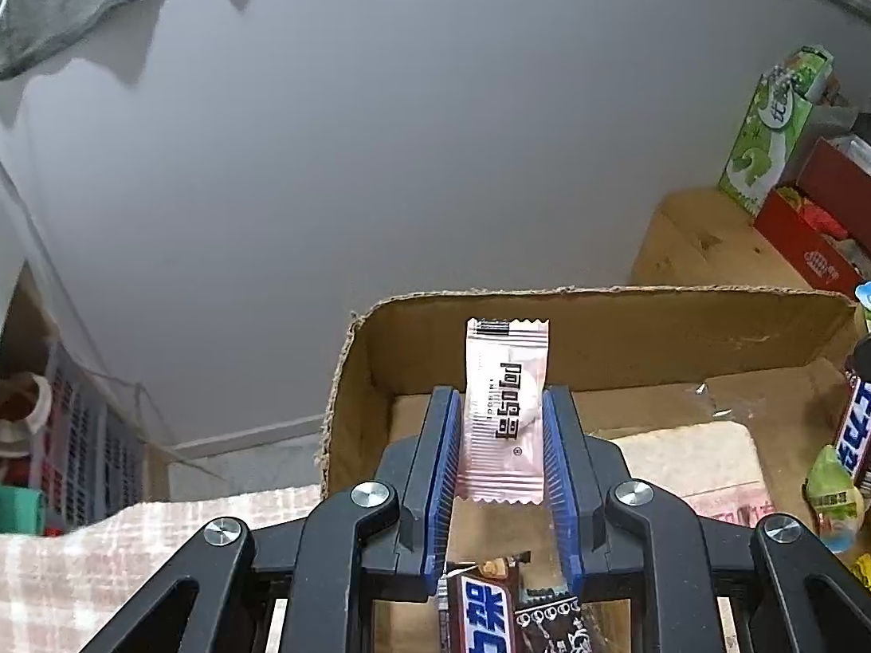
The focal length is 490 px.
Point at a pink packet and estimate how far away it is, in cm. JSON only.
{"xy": [508, 354], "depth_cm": 12.8}
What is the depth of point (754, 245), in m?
0.753
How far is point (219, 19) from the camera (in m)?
0.360
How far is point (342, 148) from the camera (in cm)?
51.5
